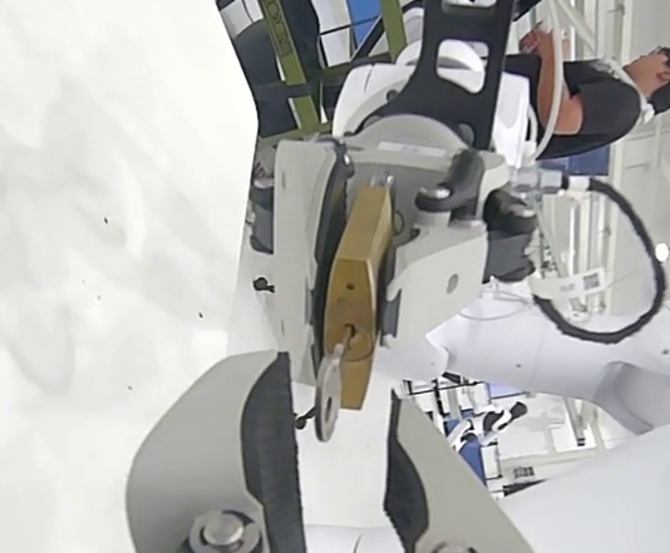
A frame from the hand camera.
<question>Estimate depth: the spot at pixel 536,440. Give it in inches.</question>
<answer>185.9 inches</answer>
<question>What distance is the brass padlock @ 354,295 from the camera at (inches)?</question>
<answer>5.2 inches</answer>
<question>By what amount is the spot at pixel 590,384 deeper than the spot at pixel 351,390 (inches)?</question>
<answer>17.4 inches</answer>
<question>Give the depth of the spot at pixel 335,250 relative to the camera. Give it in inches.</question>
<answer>5.7 inches</answer>
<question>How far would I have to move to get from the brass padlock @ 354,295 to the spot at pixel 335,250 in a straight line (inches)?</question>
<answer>0.6 inches</answer>
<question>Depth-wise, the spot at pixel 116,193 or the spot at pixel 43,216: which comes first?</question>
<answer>the spot at pixel 43,216</answer>
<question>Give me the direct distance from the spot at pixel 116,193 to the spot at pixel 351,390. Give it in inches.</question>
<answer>12.1 inches</answer>
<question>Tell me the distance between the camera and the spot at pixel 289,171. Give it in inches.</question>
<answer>6.1 inches</answer>
